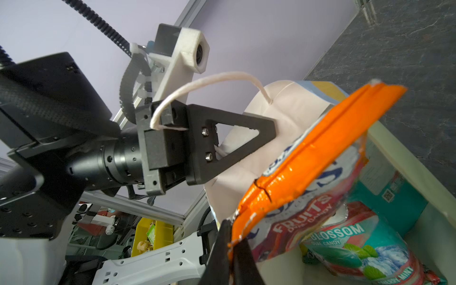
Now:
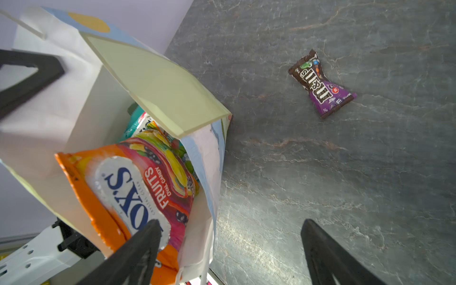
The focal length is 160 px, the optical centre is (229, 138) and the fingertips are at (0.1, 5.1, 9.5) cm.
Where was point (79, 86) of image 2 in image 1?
[280, 149]
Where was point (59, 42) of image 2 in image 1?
[280, 107]
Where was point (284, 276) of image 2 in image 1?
out of view
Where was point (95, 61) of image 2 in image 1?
[304, 125]
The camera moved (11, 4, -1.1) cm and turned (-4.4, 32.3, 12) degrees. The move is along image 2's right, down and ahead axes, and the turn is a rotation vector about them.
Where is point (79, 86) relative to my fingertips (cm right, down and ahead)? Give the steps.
In image 1: (280, 149)
Lens distortion: small
Corrected for the turn = (280, 149) rotated by (4.4, -32.3, -12) degrees = (188, 135)
Shift in x = 188 − 79 = 109 px
Pixels from centre = 188 − 229 = -41 px
Depth = (focal length × move right − pixels from centre × move ahead) ÷ shift = (160 × 11 − (-41) × (-1.1)) ÷ 109 = (1760 − 45.1) ÷ 109 = 1714.9 ÷ 109 = 15.7 cm
Right of the camera ≈ -14.7 cm
Down from the camera ≈ -4.7 cm
From the fingertips = (right, down, depth) − fingertips = (-14.7, -4.7, 15.7) − (0.1, 5.1, 9.5) = (-14.8, -9.8, 6.2) cm
Is that point where the fingertips would close? no
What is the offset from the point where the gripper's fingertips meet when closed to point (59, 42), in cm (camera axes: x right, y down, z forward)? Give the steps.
In image 1: (280, 107)
Lens distortion: small
Corrected for the turn = (280, 107) rotated by (4.4, -32.3, -12) degrees = (179, 94)
Shift in x = 179 − 59 = 120 px
Pixels from centre = 179 − 229 = -50 px
Depth = (focal length × move right − pixels from centre × move ahead) ÷ shift = (160 × 11 − (-50) × (-1.1)) ÷ 120 = (1760 − 55) ÷ 120 = 1705 ÷ 120 = 14.2 cm
Right of the camera ≈ -15.1 cm
Down from the camera ≈ -7.9 cm
From the fingertips = (right, down, depth) − fingertips = (-15.1, -7.9, 14.2) − (0.1, 5.1, 9.5) = (-15.2, -13.0, 4.7) cm
Is that point where the fingertips would close? no
